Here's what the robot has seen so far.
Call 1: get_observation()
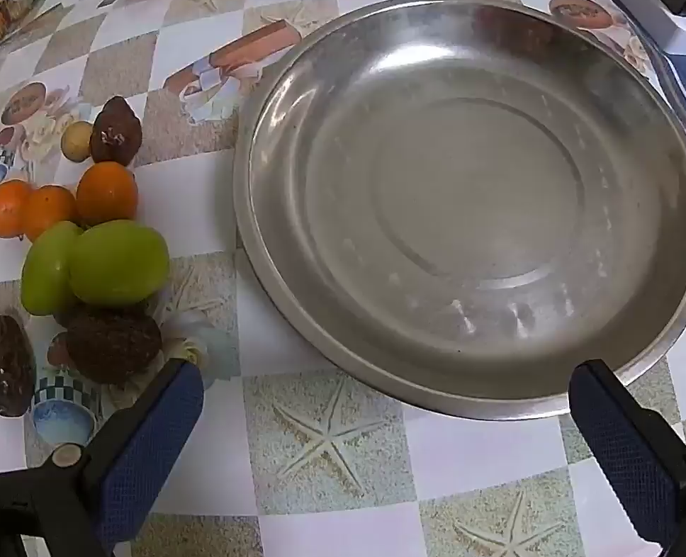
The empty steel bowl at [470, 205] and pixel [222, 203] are 12.4 cm apart.
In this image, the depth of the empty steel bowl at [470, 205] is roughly 20.2 cm.
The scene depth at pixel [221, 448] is 17.2 cm.
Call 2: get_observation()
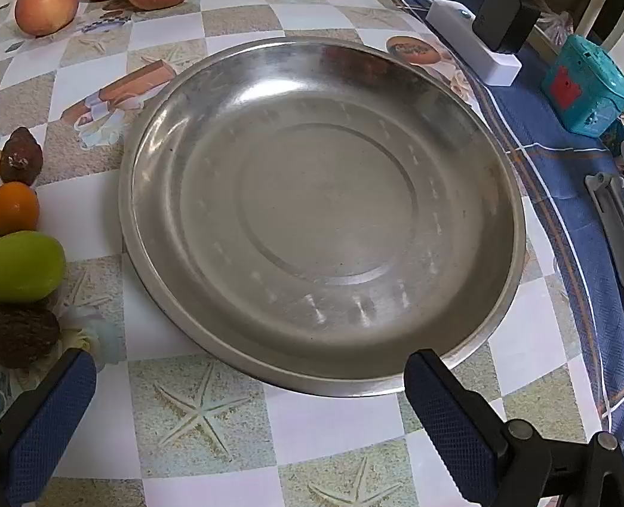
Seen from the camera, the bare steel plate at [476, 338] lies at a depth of 16.0 cm.
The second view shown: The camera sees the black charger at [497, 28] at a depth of 26.3 cm.
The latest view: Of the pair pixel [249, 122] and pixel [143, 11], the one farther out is pixel [143, 11].
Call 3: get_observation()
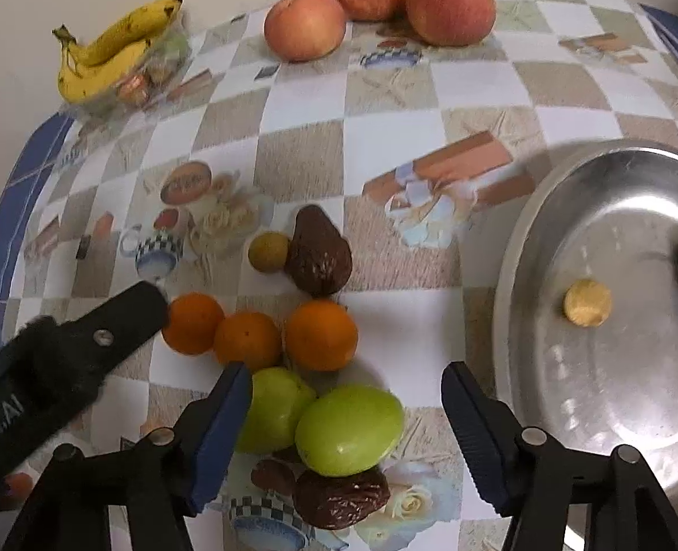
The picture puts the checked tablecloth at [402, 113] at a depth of 21.5 cm.
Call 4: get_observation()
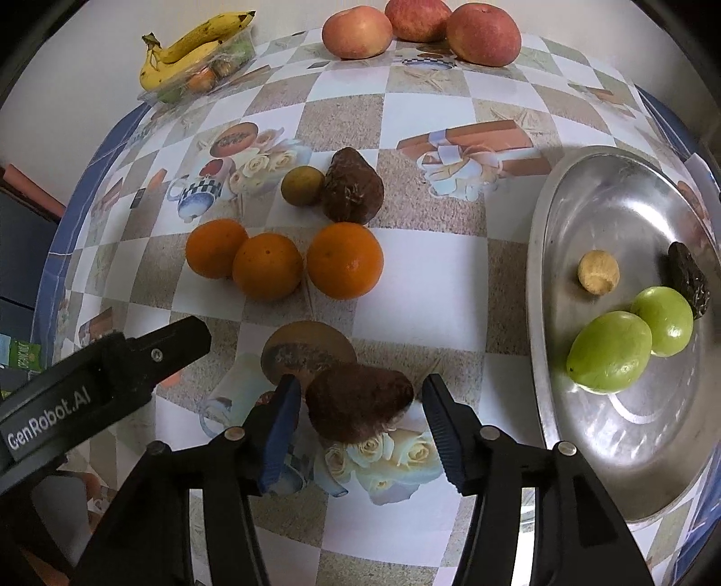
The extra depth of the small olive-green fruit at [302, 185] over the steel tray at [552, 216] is 3.7 cm.
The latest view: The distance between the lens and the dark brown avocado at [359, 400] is 10.6 cm.
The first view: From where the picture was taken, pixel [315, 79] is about 21.3 cm away.
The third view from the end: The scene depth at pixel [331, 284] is 19.5 cm.
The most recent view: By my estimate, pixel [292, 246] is 13.1 cm from the camera.
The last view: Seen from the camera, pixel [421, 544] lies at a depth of 10.2 cm.
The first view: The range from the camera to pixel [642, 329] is 15.1 cm.
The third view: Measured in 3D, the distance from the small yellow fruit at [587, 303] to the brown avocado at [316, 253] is 13.6 cm.
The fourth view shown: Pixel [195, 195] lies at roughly 18.4 cm from the camera.
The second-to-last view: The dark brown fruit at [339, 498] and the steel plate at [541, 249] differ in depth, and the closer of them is the dark brown fruit.
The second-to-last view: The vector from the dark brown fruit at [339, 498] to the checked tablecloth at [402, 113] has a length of 22.6 cm.
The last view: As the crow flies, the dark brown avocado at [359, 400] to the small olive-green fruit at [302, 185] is 11.5 cm.
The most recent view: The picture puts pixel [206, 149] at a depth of 19.6 cm.
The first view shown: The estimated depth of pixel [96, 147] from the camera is 20.7 cm.
